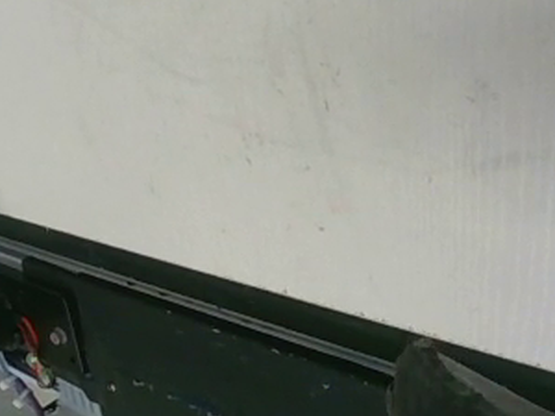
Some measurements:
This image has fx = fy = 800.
Which has the lower depth value, pixel (356, 130) or pixel (19, 108)?
Answer:
Pixel (356, 130) is nearer the lens.
Which one's nearer, pixel (544, 19) or pixel (148, 37)?
Answer:
It's pixel (544, 19).
distance from camera to pixel (282, 252) in m? Round it.
Answer:
It's 0.40 m away.
